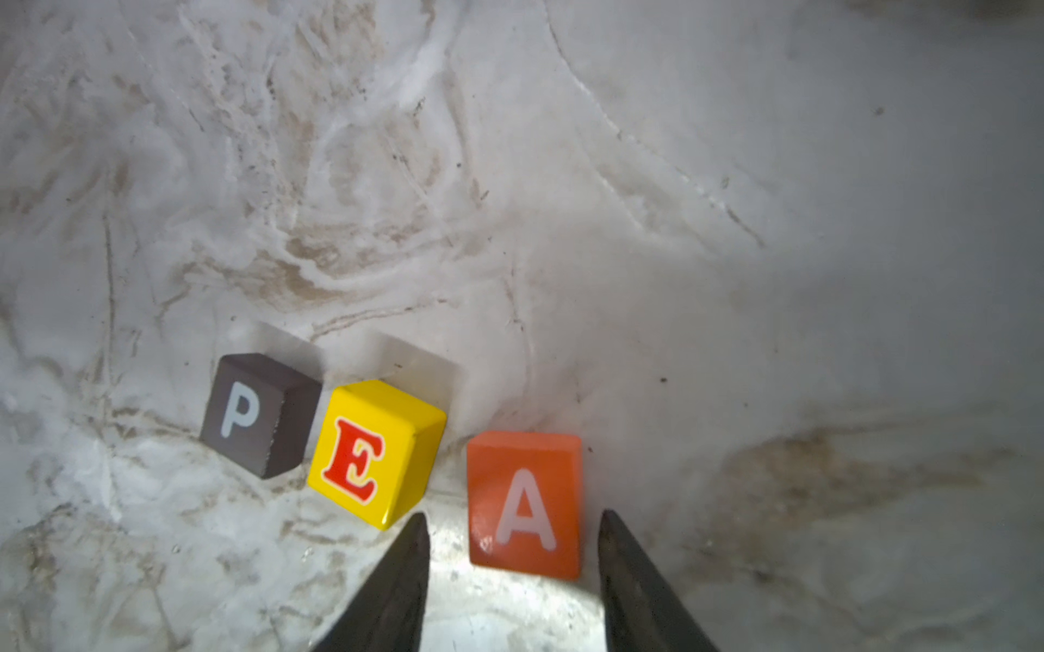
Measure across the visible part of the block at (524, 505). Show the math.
True size ≈ 2.9 cm
Edges: (468, 505), (582, 505)
Size in the image = 582 − 468 = 114 px
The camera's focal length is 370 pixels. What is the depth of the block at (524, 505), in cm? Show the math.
Distance = focal length × true size / size in the image = 370 × 2.9 / 114 = 9.4 cm
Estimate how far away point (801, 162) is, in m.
0.09
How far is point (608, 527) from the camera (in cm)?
8.7
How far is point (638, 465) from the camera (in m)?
0.10
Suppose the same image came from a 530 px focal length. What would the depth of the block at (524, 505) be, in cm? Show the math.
Distance = focal length × true size / size in the image = 530 × 2.9 / 114 = 13.5 cm
